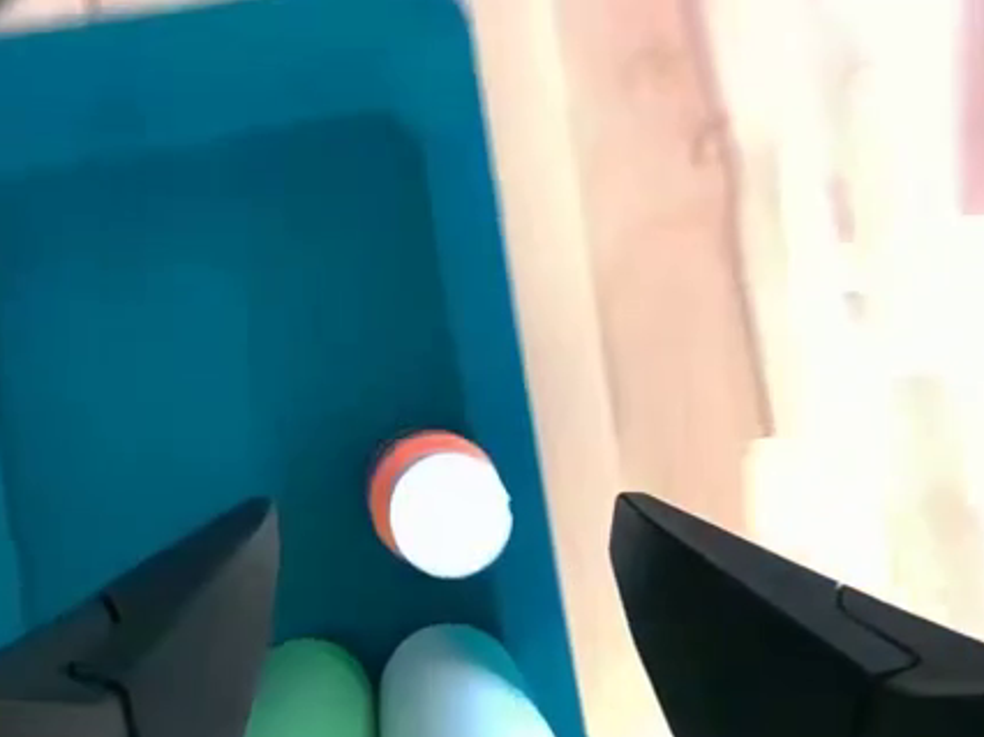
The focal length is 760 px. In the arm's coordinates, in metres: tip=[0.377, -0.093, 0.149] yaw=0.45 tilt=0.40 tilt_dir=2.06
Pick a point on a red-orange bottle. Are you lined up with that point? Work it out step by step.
Red-orange bottle: pixel (442, 509)
Spot straight below the gripper: (444, 501)
Error right in the image ≈ -0.001 m
Error up in the image ≈ -0.002 m
Image right, in the arm's axes = (cos(yaw), sin(yaw)) = (cos(0.45), sin(0.45)) = (0.900, 0.435)
Image up, in the arm's axes = (-sin(yaw), cos(yaw)) = (-0.435, 0.900)
Move = error right × image right + error up × image up = -0.001 × (0.900, 0.435) + (-0.002) × (-0.435, 0.900) = (0.000, -0.002) m
Target = tip + move = (0.377, -0.093) + (0.000, -0.002) = (0.377, -0.095) m
Distance to move = √(0.000² + (-0.002)²) = 0.002 m
Lined up (within 0.02 m)? 0.002 < 0.02, so yes
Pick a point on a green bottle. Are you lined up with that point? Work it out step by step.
Green bottle: pixel (315, 733)
Spot straight below the gripper: (444, 501)
Error right in the image ≈ -0.031 m
Error up in the image ≈ -0.060 m
Image right, in the arm's axes = (cos(yaw), sin(yaw)) = (cos(0.45), sin(0.45)) = (0.900, 0.435)
Image up, in the arm's axes = (-sin(yaw), cos(yaw)) = (-0.435, 0.900)
Move = error right × image right + error up × image up = -0.031 × (0.900, 0.435) + (-0.060) × (-0.435, 0.900) = (-0.002, -0.067) m
Target = tip + move = (0.377, -0.093) + (-0.002, -0.067) = (0.375, -0.160) m
Distance to move = √((-0.002)² + (-0.067)²) = 0.067 m
Lined up (within 0.02 m)? 0.067 ≥ 0.02, so no
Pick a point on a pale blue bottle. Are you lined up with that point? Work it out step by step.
Pale blue bottle: pixel (463, 733)
Spot straight below the gripper: (444, 501)
Error right in the image ≈ 0.005 m
Error up in the image ≈ -0.055 m
Image right, in the arm's axes = (cos(yaw), sin(yaw)) = (cos(0.45), sin(0.45)) = (0.900, 0.435)
Image up, in the arm's axes = (-sin(yaw), cos(yaw)) = (-0.435, 0.900)
Move = error right × image right + error up × image up = 0.005 × (0.900, 0.435) + (-0.055) × (-0.435, 0.900) = (0.028, -0.047) m
Target = tip + move = (0.377, -0.093) + (0.028, -0.047) = (0.405, -0.140) m
Distance to move = √(0.028² + (-0.047)²) = 0.055 m
Lined up (within 0.02 m)? 0.055 ≥ 0.02, so no
